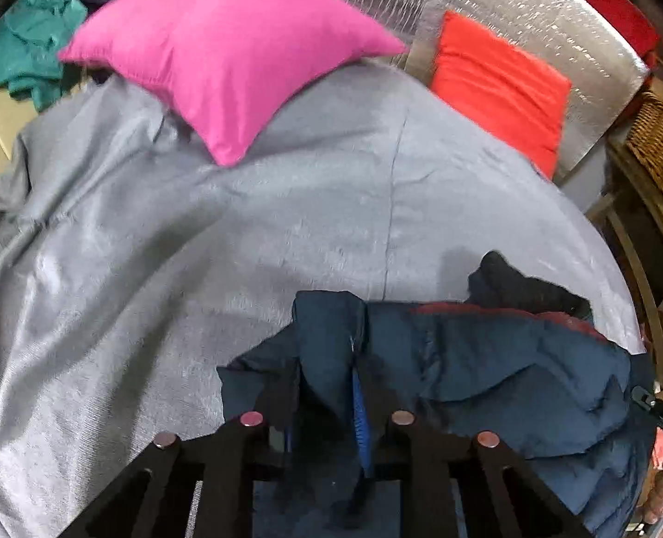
Range to the grey blanket at 276,216 in inches?
9.8 inches
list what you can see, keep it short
Dark blue puffy garment, grey fabric, pink cushion, orange-red cushion, teal fabric, silver material, woven basket, black gripper
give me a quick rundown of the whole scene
A two-part black gripper reaches in from the bottom over a dark blue puffy garment lying on a large grey fabric-covered surface. A pink cushion and an orange-red one sit toward the far edge, with shiny silver material behind them. There's teal fabric in the top left corner and a woven basket on the right.
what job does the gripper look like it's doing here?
It seems to be handling a puffy garment on a fabric-covered surface, possibly to fold or arrange it.
How far is the navy jacket at 484,363 to the pink cushion at 230,54 in inches?
12.0 inches
